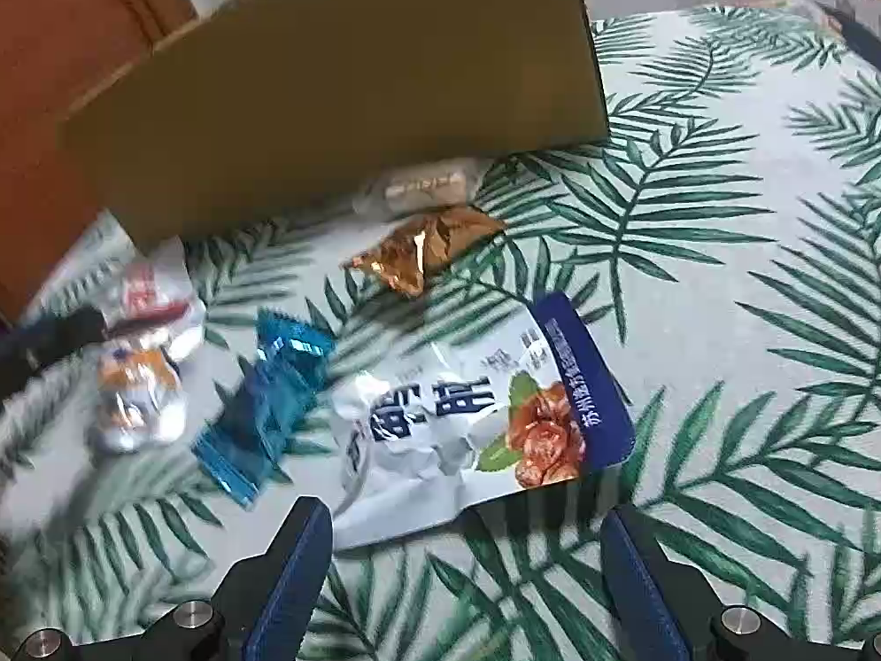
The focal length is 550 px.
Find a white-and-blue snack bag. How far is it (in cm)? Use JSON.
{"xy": [480, 420], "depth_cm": 14.0}
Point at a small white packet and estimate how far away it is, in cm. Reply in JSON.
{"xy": [427, 185], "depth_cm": 23.7}
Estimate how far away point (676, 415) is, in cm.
14.2
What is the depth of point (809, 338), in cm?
14.2
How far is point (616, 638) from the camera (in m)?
0.109
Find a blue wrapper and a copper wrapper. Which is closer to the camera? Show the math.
Blue wrapper: at (268, 401), depth: about 17.7 cm
Copper wrapper: at (422, 247), depth: about 19.9 cm
Compare the depths: 17.7 < 19.9
Closer: blue wrapper
